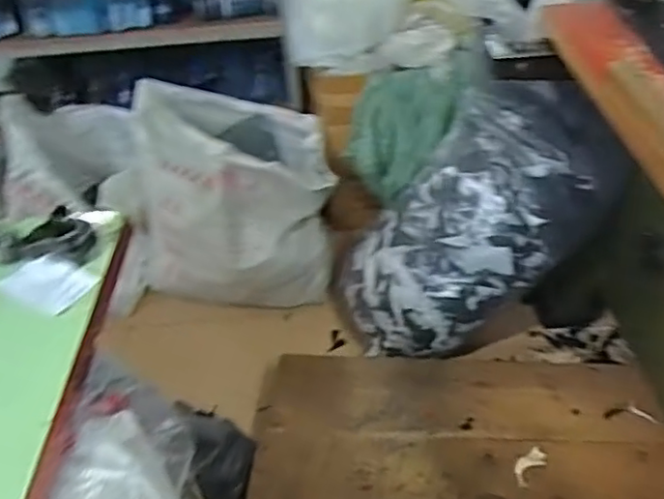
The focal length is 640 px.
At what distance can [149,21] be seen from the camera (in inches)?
74.57

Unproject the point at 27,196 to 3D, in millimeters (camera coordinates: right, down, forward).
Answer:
(-829, -144, 1759)

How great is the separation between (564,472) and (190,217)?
1140 millimetres

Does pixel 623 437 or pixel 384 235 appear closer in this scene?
pixel 623 437

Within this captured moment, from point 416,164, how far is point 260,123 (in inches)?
20.21

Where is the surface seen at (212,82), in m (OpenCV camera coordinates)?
(-0.378, -0.526, 2.023)

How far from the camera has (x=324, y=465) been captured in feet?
4.671

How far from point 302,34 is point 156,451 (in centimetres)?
131.7

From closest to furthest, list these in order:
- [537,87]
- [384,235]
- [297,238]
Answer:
[537,87] → [384,235] → [297,238]

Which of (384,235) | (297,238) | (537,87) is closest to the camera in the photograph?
(537,87)

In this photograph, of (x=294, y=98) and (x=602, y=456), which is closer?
(x=602, y=456)

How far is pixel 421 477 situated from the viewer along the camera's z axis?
1.440m

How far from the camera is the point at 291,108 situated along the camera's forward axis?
2115mm

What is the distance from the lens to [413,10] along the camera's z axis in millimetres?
1771

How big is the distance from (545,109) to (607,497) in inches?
33.92

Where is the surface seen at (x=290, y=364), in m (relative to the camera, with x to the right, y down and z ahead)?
(-0.108, 0.297, 1.666)

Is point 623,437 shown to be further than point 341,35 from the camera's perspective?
No

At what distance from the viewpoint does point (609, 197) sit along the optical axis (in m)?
1.473

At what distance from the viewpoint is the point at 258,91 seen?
6.855 ft

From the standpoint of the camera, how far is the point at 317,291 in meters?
2.009

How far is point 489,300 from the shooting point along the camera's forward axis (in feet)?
5.224

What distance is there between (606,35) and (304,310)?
1.183 m

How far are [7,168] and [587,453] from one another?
1631mm
